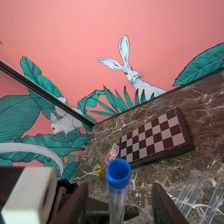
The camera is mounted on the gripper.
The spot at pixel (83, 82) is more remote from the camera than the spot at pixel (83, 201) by 61.5 centimetres.
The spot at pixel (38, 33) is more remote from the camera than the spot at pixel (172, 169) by 19.3 centimetres.
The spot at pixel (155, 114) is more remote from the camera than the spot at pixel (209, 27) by 15.9 centimetres.
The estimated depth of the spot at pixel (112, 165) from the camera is 7.3 centimetres.
